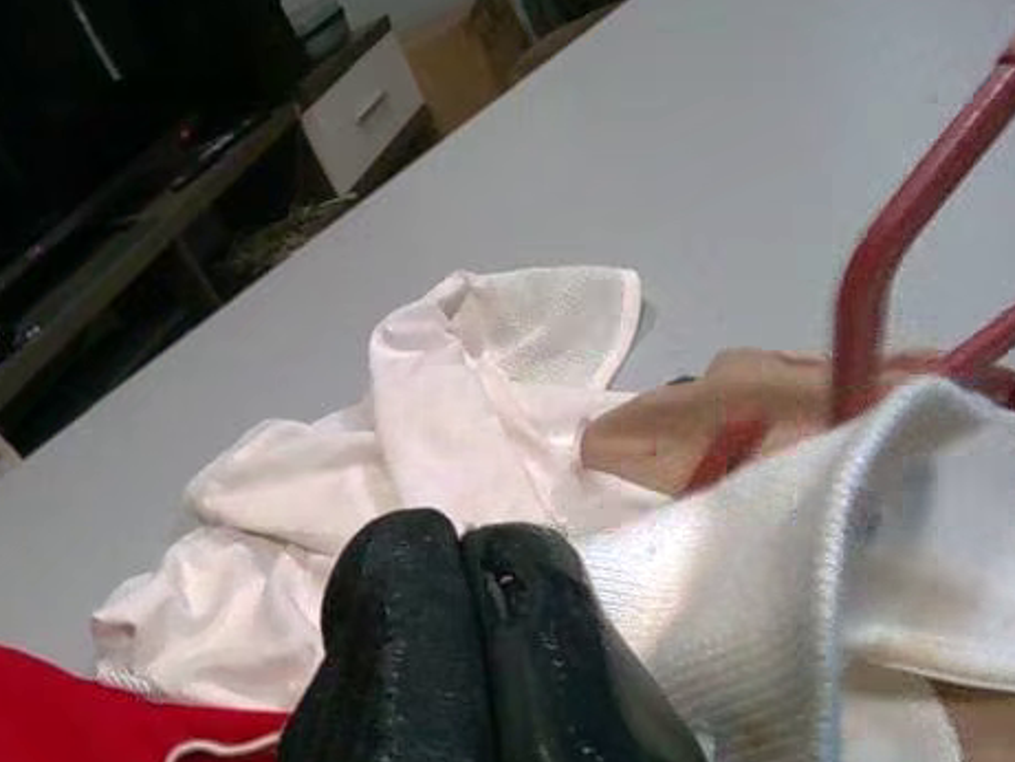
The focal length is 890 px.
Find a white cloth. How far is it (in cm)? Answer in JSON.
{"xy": [489, 371], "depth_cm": 41.8}
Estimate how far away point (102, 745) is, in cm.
35.5
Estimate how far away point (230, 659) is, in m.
0.359
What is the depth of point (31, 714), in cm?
38.9
